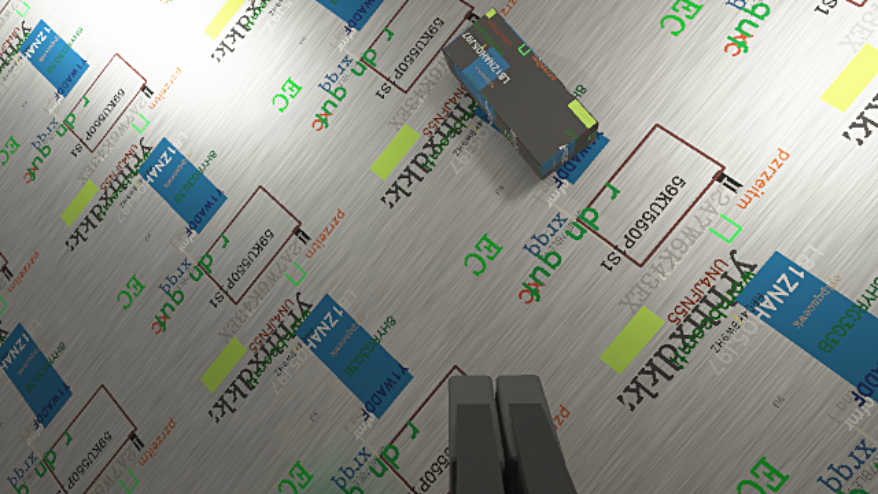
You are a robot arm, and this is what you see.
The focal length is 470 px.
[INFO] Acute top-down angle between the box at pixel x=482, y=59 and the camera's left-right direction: 54°
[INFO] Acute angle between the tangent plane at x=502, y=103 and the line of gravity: 90°
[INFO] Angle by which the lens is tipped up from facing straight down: 16°
